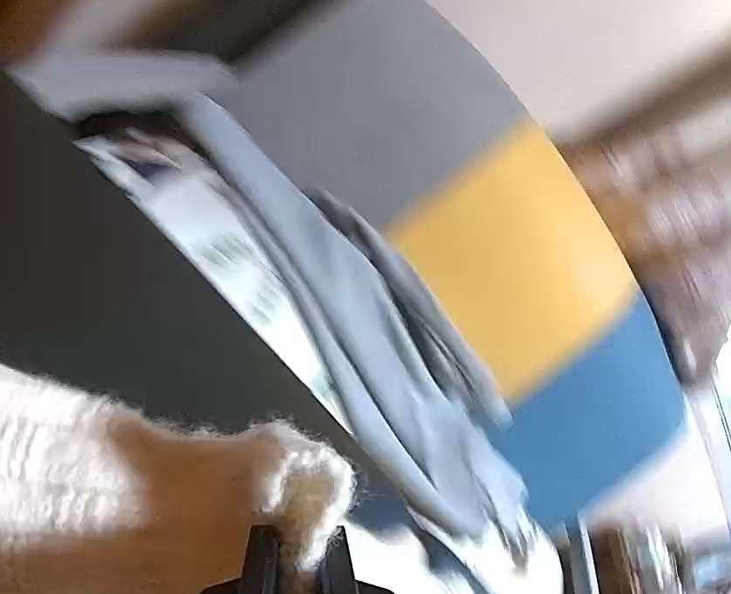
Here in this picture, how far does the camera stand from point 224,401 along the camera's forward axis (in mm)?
330

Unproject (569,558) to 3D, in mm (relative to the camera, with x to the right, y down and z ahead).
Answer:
(467, 546, 1016)

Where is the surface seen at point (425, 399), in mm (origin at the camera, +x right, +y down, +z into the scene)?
(93, 154, 806)

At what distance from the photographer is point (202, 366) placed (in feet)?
1.095

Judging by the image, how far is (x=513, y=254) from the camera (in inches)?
35.61

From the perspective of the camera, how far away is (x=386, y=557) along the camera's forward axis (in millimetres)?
330

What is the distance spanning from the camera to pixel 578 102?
1.016 metres

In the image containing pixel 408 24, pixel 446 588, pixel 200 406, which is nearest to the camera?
pixel 200 406

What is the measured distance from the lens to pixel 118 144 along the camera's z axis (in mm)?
597

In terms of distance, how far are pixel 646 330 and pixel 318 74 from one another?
30.47 inches

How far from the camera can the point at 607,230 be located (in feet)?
3.183

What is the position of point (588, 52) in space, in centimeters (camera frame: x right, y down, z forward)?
(46.7, -51.9, 96.3)

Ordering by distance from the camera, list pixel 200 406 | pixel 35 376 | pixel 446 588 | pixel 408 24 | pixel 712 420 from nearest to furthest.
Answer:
1. pixel 35 376
2. pixel 200 406
3. pixel 446 588
4. pixel 408 24
5. pixel 712 420

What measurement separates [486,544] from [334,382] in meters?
0.354

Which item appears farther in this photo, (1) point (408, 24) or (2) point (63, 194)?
(1) point (408, 24)

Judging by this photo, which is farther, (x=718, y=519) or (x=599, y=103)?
(x=718, y=519)

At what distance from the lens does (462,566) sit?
0.467 m

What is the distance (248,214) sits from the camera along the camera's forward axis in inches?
26.78

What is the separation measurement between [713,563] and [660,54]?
1471 mm

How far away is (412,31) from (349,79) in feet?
0.465

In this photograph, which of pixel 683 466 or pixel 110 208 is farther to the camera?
pixel 683 466

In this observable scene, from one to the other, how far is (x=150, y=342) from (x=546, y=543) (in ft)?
3.019

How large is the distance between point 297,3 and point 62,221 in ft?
2.362
